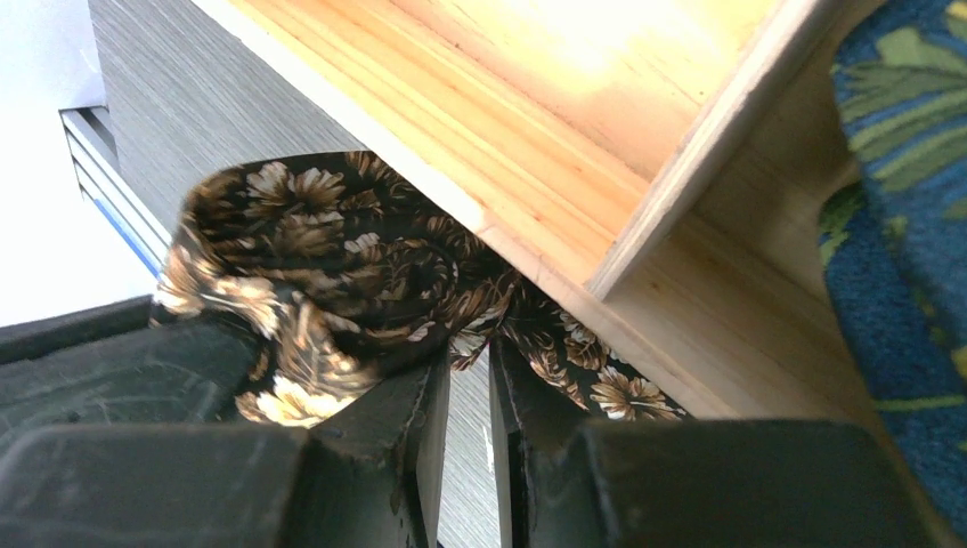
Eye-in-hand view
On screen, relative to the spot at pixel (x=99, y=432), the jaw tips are higher.
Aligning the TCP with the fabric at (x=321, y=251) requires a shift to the left.
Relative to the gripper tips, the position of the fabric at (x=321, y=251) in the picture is higher.
